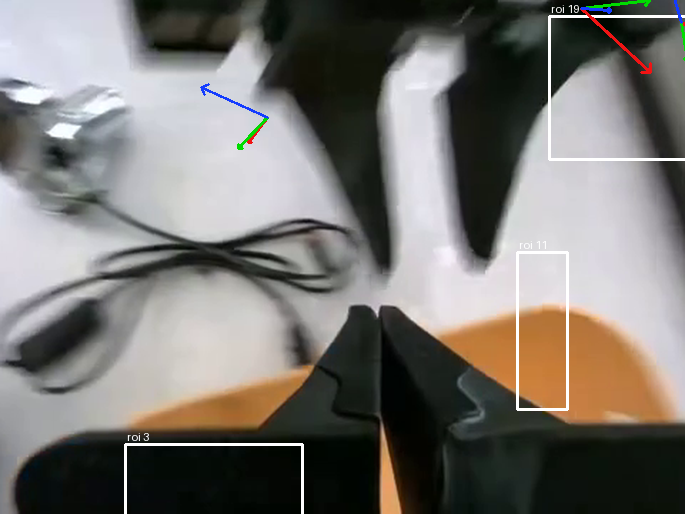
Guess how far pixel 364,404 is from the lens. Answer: roughly 6.3 cm
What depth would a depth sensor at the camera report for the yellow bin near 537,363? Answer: roughly 27.6 cm
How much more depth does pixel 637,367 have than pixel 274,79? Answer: roughly 7.3 cm
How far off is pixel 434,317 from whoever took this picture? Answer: roughly 34.8 cm
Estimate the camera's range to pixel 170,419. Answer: roughly 21.3 cm
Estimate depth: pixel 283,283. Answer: roughly 35.0 cm
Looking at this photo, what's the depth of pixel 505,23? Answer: roughly 16.2 cm
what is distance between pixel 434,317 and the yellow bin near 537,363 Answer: roughly 8.7 cm
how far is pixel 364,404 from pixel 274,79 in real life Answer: roughly 12.3 cm
